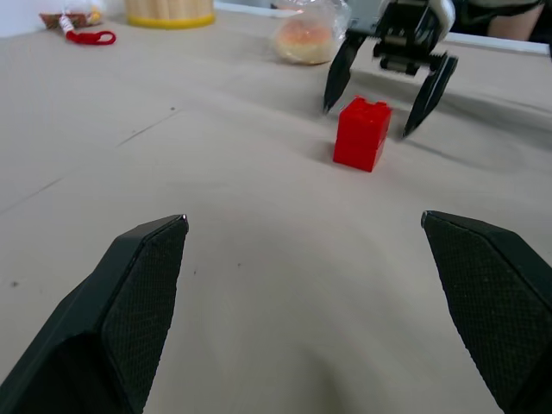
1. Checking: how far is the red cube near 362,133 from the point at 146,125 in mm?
187
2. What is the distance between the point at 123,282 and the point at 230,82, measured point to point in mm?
360
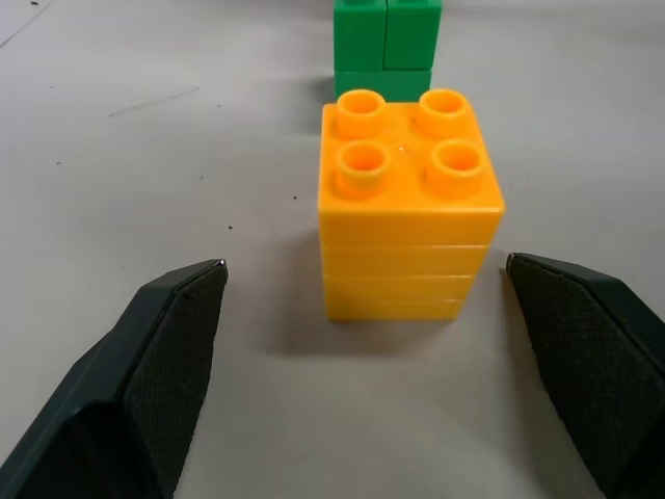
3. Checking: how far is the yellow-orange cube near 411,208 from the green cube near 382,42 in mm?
80
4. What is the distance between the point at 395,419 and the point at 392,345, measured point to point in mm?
16
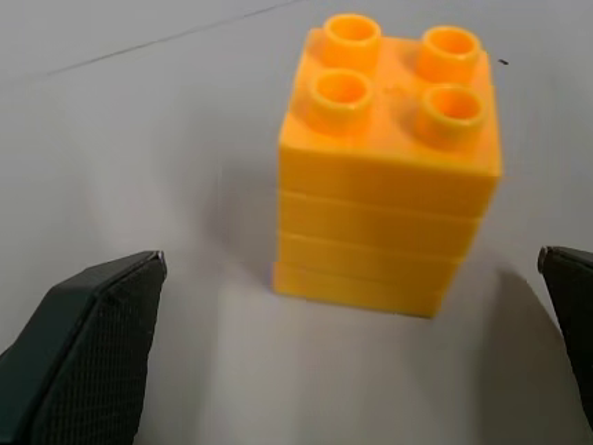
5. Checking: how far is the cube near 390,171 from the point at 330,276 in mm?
24
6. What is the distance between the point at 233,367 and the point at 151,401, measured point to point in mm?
15
